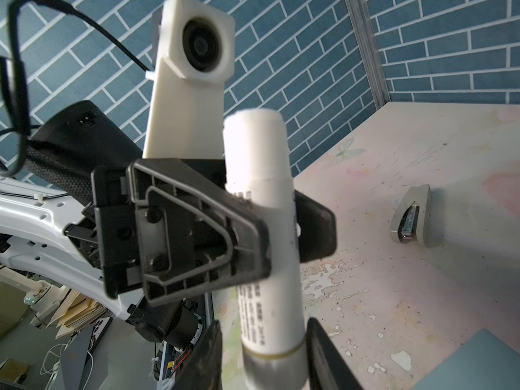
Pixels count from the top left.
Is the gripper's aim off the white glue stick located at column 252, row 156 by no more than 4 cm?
No.
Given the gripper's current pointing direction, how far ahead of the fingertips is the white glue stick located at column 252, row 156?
0.2 in or so.
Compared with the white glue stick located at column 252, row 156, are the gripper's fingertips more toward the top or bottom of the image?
The gripper's fingertips are closer to the bottom edge than the white glue stick located at column 252, row 156.
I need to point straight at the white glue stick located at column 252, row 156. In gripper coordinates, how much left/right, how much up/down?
The gripper should go 0.1 in left and 2.7 in up.
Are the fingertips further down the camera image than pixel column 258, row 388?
No.
